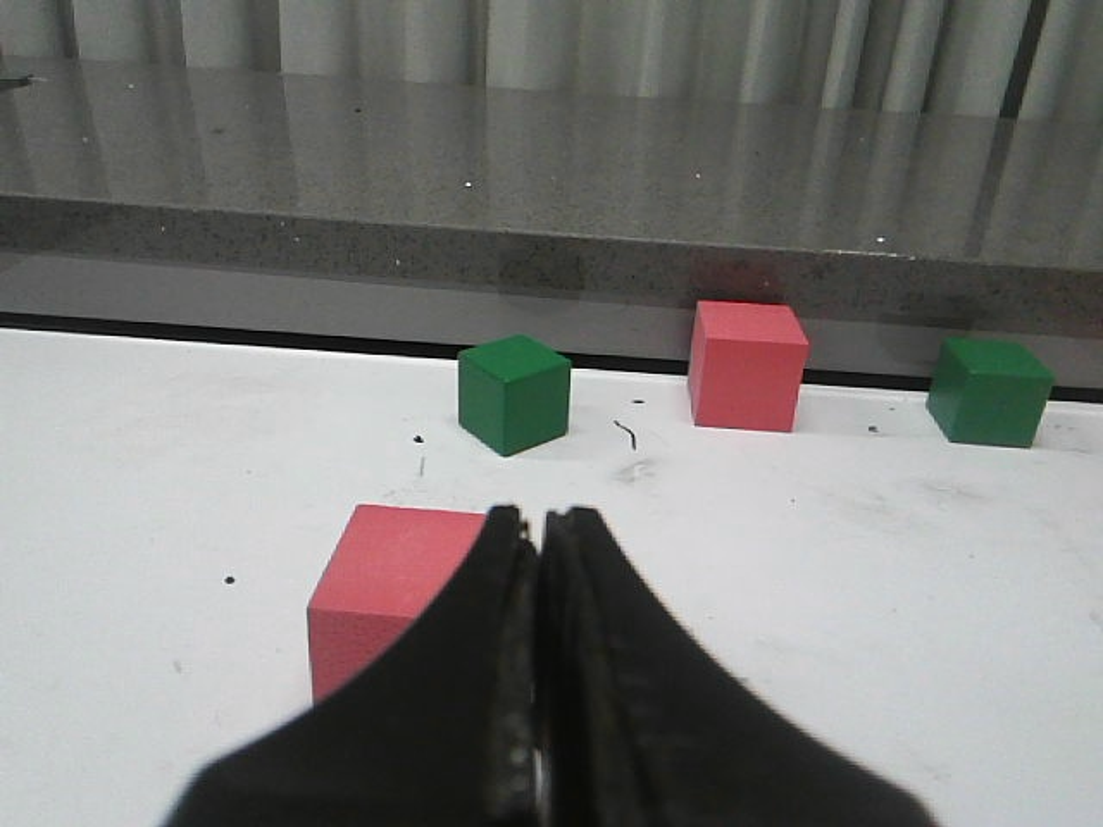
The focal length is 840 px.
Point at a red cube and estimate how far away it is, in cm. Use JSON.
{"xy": [748, 354], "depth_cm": 49.8}
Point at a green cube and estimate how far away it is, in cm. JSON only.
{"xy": [514, 379], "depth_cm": 46.2}
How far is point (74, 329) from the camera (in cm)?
60.7
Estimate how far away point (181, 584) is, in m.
0.375
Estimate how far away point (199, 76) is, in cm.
107.0
